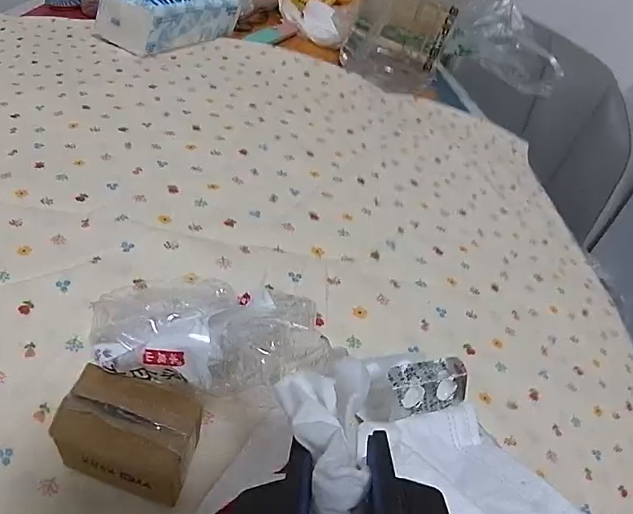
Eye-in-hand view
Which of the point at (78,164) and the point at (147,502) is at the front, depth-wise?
the point at (147,502)
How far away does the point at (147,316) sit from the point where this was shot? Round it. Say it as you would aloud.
seventeen centimetres
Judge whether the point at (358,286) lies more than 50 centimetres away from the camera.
no
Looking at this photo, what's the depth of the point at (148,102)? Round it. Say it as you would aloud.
thirty-seven centimetres
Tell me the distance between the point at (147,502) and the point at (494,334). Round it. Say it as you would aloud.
twenty-two centimetres
